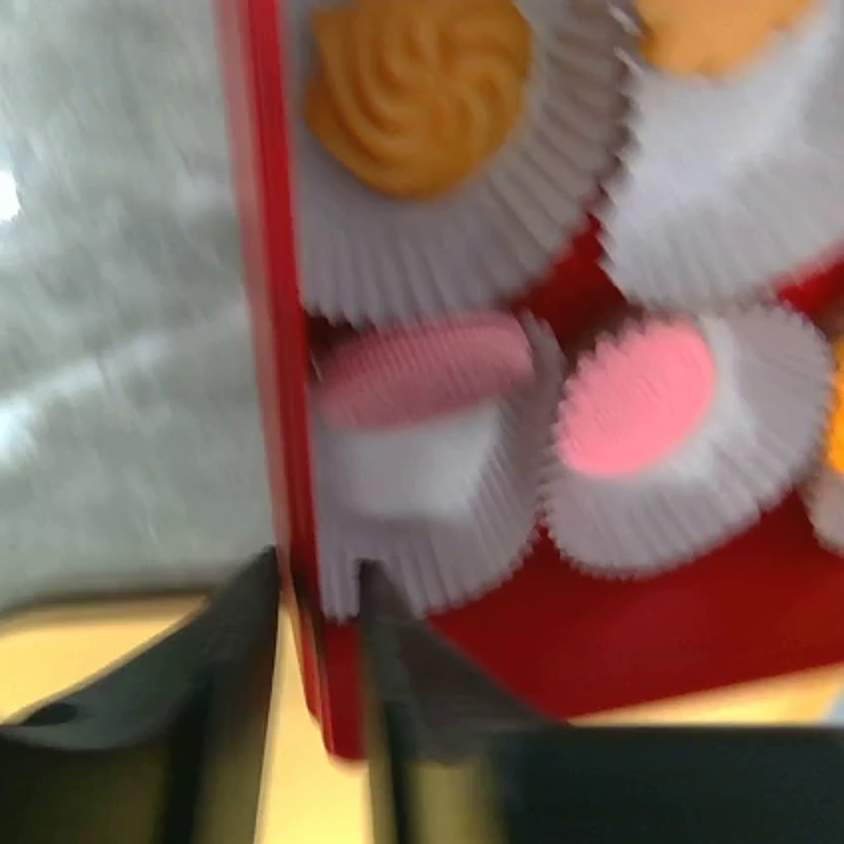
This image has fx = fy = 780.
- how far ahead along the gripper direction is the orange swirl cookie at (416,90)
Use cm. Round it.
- 5 centimetres more.
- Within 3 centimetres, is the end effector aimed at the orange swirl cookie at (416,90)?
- no
